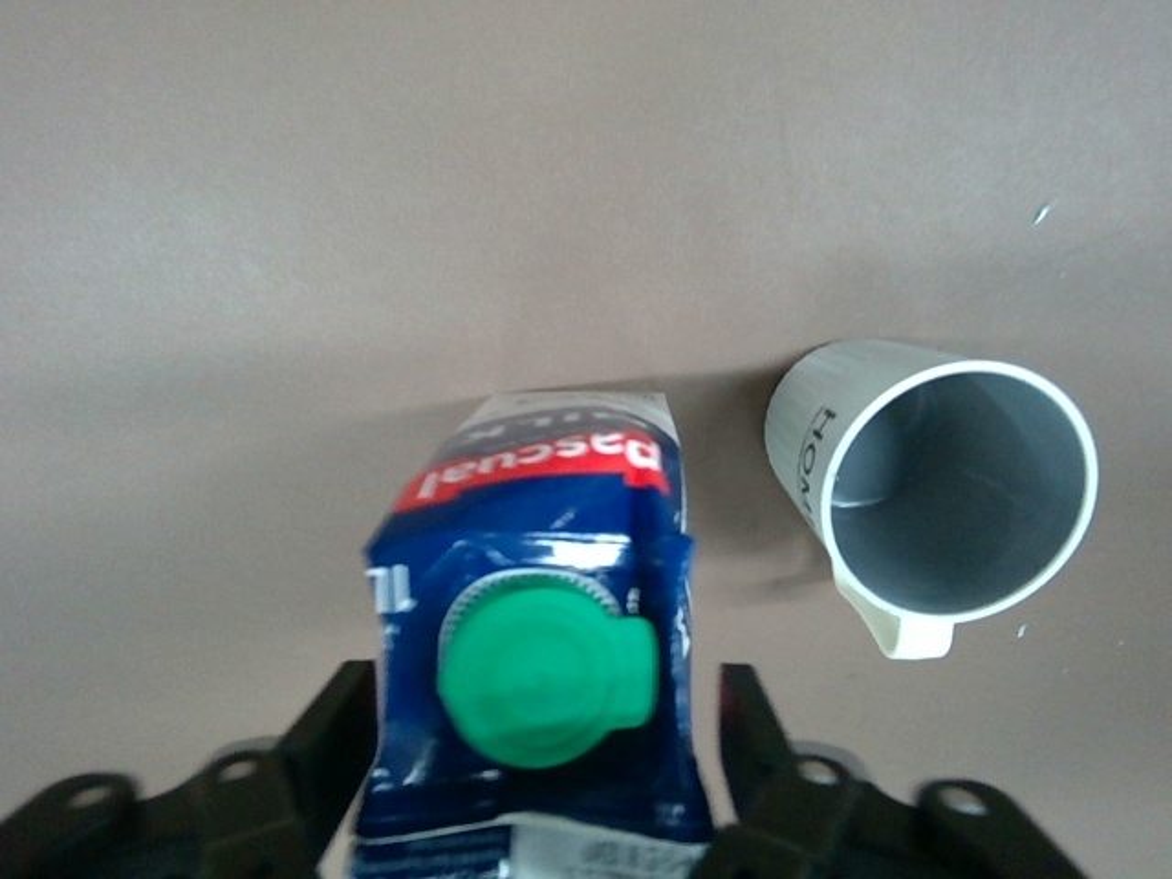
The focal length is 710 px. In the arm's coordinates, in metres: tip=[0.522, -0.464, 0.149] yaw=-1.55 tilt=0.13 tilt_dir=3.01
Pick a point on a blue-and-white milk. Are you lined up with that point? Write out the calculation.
Blue-and-white milk: pixel (539, 634)
Spot straight below the gripper: (575, 513)
Offset right in the image ≈ 0.004 m
Offset up in the image ≈ 0.043 m (measured in the arm's xy plane; from this camera angle, the point appears below the landing spot)
Image right, in the arm's axes = (cos(yaw), sin(yaw)) = (cos(-1.55), sin(-1.55)) = (0.021, -1.000)
Image up, in the arm's axes = (-sin(yaw), cos(yaw)) = (1.000, 0.021)
Move = offset right × image right + offset up × image up = 0.004 × (0.021, -1.000) + 0.043 × (1.000, 0.021) = (0.043, -0.003) m
New position = tip + move = (0.522, -0.464) + (0.043, -0.003) = (0.565, -0.467) m
Distance to move = √(0.043² + (-0.003)²) = 0.043 m
Lined up (within 0.02 m)? 0.043 ≥ 0.02, so no
